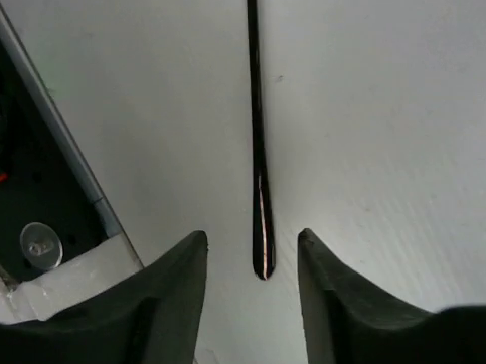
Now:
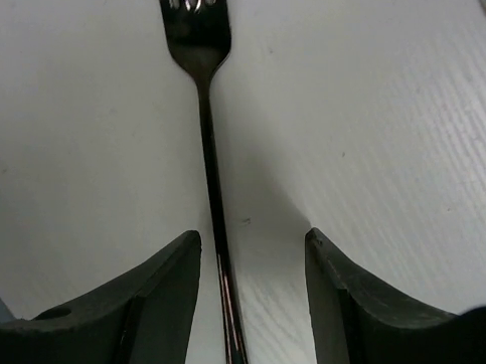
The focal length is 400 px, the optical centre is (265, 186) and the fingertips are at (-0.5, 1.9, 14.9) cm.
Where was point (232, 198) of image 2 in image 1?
[267, 63]
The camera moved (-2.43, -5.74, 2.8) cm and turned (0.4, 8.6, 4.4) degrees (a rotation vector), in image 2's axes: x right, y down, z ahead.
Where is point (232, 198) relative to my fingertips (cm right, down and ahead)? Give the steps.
Match in image 1: (267, 63)
Lens distortion: small
Corrected for the turn = (267, 63) rotated by (-0.4, -8.6, -4.4) degrees = (197, 67)
Disparity in y = 67 - 198 = -131 px
Pixels from centre = 67 - 186 = -119 px
Depth = (focal length * move down - pixels from centre * move ahead) / disparity = (400 * (-5.74) - (-119) * 2.8) / (-131) = (-2296 - (-333.2)) / (-131) = -1962.8 / (-131) = 15.0 cm
Right of the camera = (x - centre x) * depth / focal length = (232 - 265) * 15.0 / 400 = -1.2 cm
Down from the camera = (y - centre y) * depth / focal length = (198 - 186) * 15.0 / 400 = 0.5 cm
Offset = (right, down, depth) - fingertips = (-1.2, 0.5, 15.0) - (-0.5, 1.9, 14.9) = (-0.7, -1.4, 0.1) cm
Between the fingers? maybe
